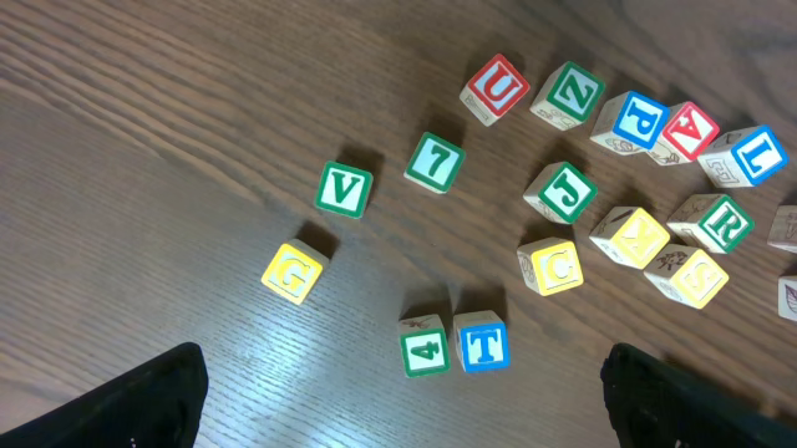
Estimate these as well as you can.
In the photo, the yellow-edged wooden cube at x=629, y=235 is found to the right of the gripper.
The Euclidean distance from the gripper fingertips to the B-sided cube at x=561, y=193 is 0.202 meters.
The yellow cube at x=297, y=265 is located 0.175 meters from the end effector's fingertips.
